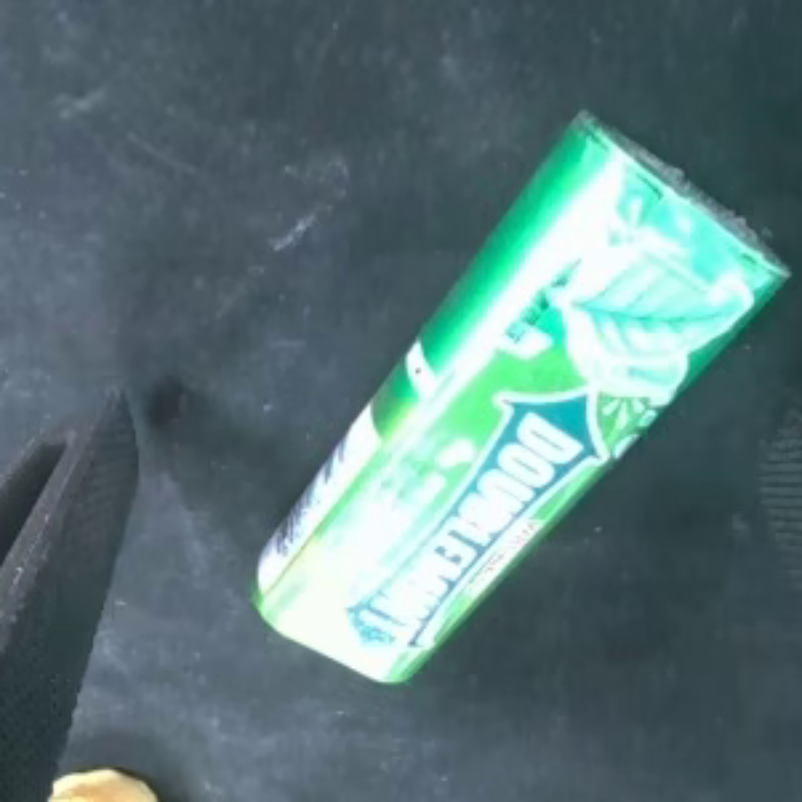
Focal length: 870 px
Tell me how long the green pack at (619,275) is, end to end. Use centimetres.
7.9 centimetres
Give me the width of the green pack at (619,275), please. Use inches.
1.1 inches
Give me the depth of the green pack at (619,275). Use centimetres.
9.5 centimetres
